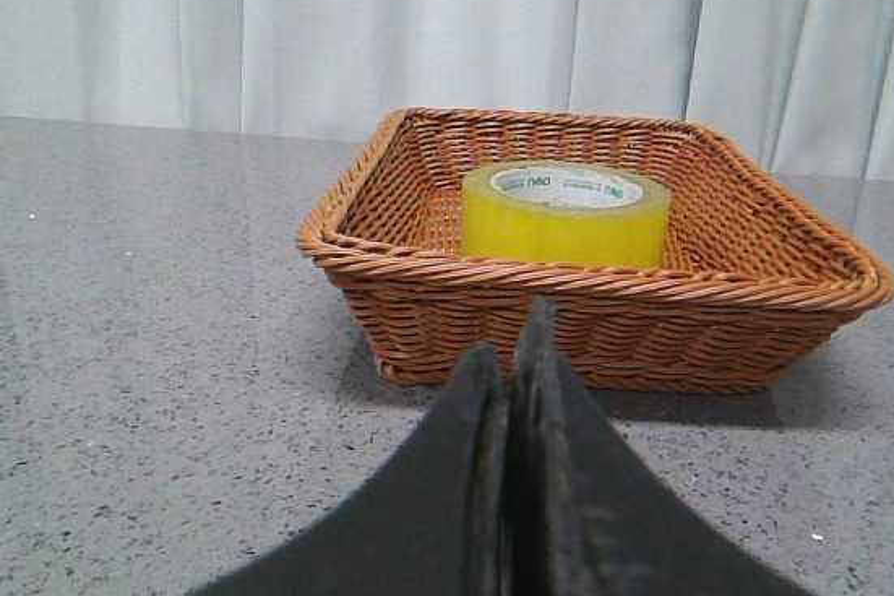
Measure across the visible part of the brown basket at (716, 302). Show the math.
Actual size ≈ 23.6 cm
Edges: (297, 241), (874, 259)
Apparent size = √((874 - 297)² + (259 - 241)²) = 577 px
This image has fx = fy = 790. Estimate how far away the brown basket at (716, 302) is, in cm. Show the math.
Depth = focal length · actual size / apparent size = 790 · 23.6 / 577 = 32.3 cm
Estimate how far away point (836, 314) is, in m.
0.307
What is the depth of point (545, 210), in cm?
37.9
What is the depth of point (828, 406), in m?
0.352
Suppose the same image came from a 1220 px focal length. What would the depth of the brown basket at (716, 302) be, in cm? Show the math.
Depth = focal length · actual size / apparent size = 1220 · 23.6 / 577 = 49.9 cm
